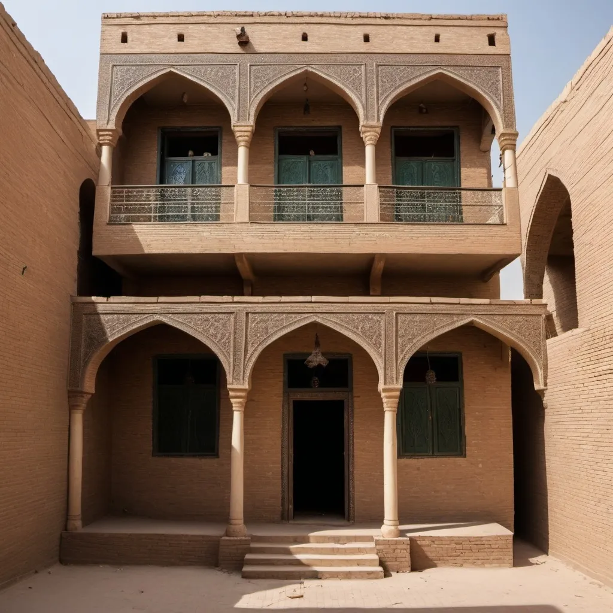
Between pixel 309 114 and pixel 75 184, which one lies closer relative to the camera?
pixel 75 184

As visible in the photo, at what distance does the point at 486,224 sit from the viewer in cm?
1168

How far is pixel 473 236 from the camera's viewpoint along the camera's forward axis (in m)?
11.6

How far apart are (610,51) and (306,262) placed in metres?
5.63

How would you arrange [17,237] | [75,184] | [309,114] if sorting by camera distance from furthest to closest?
[309,114] > [75,184] > [17,237]

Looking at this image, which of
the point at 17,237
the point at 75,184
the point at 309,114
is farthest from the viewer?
the point at 309,114

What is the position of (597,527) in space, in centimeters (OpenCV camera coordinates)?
(389, 296, 935)

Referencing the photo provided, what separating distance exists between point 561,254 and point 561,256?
15 cm

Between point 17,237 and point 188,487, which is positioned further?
point 188,487

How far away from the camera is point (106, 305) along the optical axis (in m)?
10.9

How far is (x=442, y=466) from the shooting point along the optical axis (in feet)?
39.6

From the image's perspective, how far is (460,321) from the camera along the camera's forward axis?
10.9 meters

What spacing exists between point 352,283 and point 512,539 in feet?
16.7

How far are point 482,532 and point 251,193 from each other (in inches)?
266

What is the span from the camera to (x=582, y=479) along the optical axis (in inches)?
389

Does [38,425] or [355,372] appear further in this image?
[355,372]

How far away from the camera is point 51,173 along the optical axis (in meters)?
10.3

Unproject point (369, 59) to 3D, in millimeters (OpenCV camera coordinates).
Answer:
(1099, -4339, 12297)

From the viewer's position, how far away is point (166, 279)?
42.2ft

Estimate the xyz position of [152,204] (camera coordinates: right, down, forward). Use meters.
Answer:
(-2.63, -1.74, 11.94)

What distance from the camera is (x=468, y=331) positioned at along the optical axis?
1257 cm

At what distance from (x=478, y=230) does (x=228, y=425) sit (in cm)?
543

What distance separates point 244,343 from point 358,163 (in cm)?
441
